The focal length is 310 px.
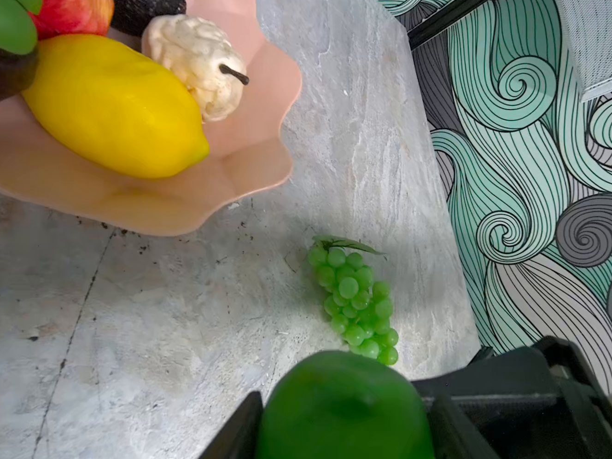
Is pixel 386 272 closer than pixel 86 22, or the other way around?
pixel 86 22

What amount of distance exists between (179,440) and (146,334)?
0.228 ft

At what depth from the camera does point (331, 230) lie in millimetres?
368

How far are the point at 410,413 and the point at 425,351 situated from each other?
0.432 m

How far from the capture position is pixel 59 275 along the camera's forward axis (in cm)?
19.8

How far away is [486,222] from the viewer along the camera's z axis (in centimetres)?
66.5

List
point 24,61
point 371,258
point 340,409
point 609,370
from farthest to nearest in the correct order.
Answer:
point 609,370 > point 371,258 > point 24,61 > point 340,409

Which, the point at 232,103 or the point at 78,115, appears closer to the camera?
the point at 78,115

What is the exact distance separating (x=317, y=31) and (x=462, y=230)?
520 mm

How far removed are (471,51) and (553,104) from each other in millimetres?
217

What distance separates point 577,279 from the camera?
0.551 metres

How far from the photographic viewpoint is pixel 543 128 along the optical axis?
580mm

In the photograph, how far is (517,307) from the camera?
2.065ft

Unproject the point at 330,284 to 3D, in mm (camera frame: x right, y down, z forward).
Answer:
(26, 50, 303)

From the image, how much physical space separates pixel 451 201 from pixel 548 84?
294 millimetres

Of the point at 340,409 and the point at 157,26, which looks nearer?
the point at 340,409

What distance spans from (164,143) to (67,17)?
0.067m

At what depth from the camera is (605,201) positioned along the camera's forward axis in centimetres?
51.5

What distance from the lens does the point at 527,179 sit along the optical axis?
60.4cm

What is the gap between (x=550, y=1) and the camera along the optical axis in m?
0.561

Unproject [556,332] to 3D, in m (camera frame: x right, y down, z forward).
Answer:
(0.522, 0.201, 0.580)

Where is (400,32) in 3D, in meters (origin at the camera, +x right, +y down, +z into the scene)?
(0.217, -0.418, 0.679)

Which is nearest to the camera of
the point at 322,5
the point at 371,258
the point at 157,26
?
the point at 157,26
